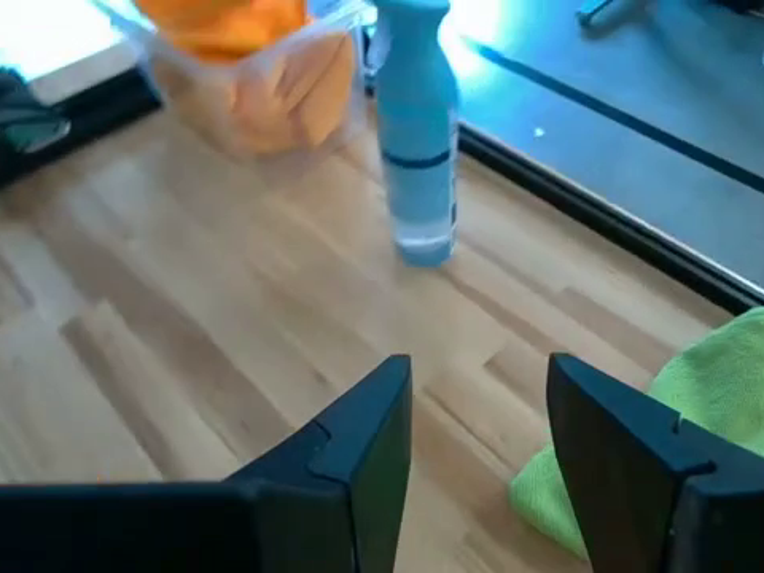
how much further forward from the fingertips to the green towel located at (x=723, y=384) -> around 22.6cm
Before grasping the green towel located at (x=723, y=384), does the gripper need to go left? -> no
